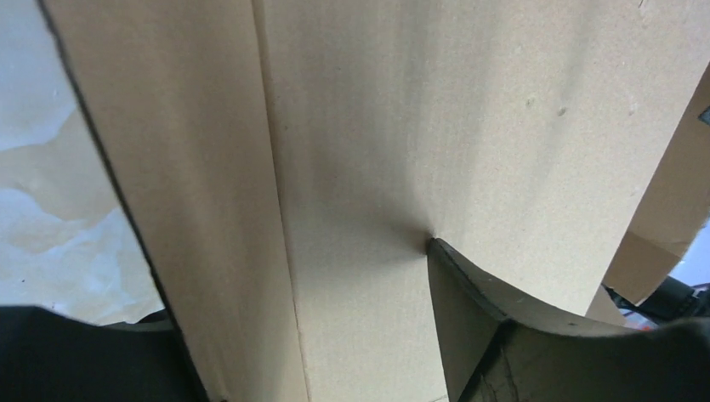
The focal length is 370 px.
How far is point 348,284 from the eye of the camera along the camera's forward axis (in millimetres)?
136

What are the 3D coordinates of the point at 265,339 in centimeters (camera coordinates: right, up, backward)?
(-2.6, -4.1, -10.8)

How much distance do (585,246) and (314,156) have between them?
15.0 centimetres

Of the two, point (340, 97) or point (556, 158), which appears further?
point (556, 158)

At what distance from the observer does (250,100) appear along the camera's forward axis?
93mm

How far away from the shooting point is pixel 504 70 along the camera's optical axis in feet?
0.382

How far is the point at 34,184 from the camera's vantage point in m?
0.097

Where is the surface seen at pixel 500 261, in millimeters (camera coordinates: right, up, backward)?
(65, -27, -162)

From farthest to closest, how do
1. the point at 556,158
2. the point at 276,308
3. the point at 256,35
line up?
the point at 556,158, the point at 276,308, the point at 256,35

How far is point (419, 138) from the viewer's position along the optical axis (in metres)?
0.117

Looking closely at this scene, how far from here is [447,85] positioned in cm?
11.2

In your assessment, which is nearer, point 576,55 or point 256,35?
point 256,35

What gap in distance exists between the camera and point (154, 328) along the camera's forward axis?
63mm

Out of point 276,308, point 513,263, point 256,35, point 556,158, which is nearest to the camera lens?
point 256,35

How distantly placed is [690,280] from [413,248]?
503 mm

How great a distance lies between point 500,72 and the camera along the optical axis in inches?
4.57

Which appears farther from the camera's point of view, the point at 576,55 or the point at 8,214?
the point at 576,55

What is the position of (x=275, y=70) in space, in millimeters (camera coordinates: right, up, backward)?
(-20, 33, -93)

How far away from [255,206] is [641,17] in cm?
14.6

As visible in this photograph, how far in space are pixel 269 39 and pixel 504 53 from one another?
72 millimetres

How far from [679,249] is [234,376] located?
0.406 metres

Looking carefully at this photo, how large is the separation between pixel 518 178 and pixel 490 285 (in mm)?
62

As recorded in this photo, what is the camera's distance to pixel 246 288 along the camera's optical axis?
98 millimetres
